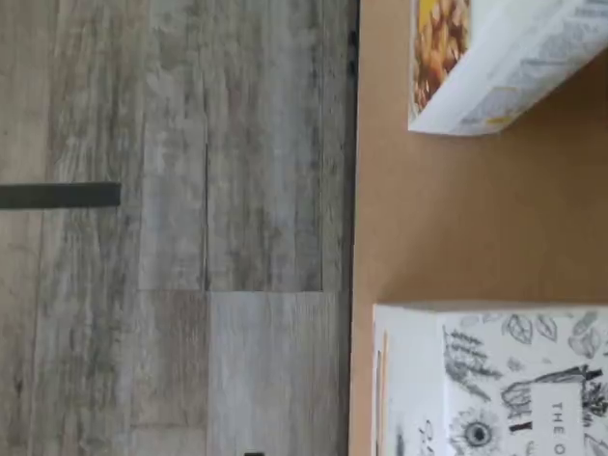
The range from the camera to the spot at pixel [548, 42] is 228 mm.
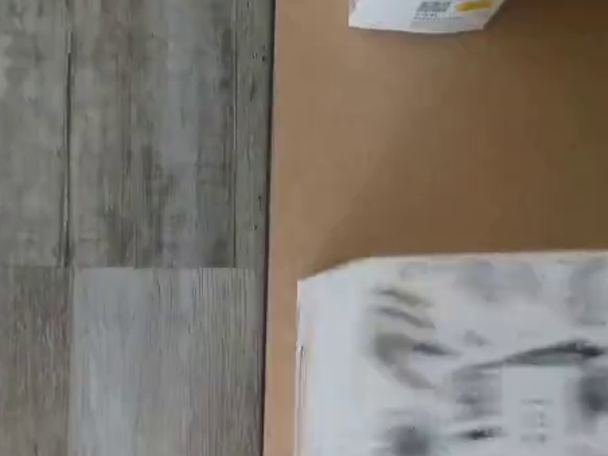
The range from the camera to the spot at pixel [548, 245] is 344 mm.
